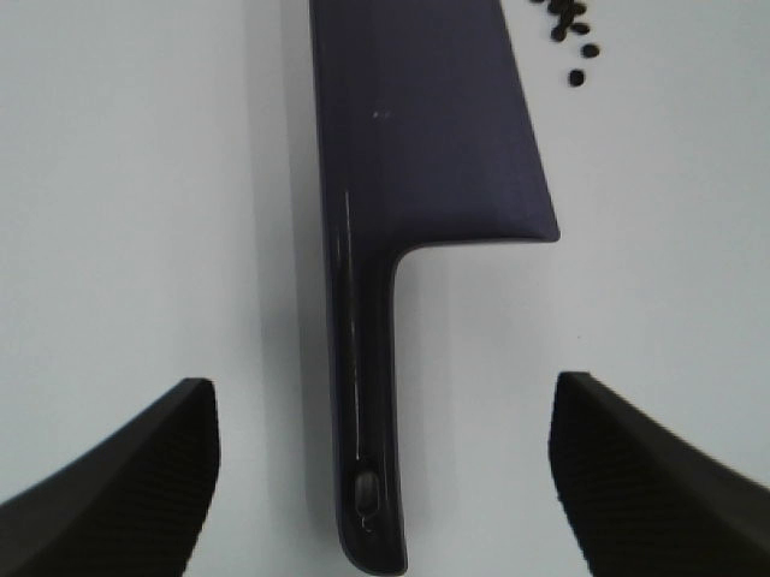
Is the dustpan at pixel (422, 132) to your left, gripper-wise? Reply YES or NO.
NO
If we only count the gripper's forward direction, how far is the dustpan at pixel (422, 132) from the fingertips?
Roughly 214 millimetres.
